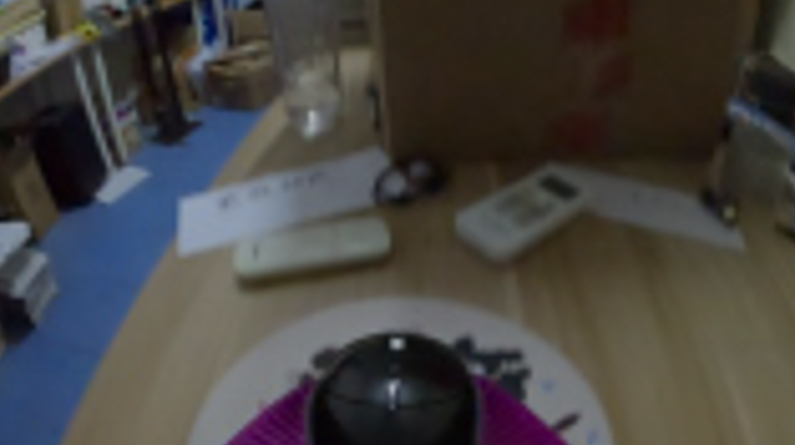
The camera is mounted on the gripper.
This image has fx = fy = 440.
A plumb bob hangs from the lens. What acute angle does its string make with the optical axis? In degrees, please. 53
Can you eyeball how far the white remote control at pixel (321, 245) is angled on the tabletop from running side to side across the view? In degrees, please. 13
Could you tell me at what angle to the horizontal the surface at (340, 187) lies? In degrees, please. 1
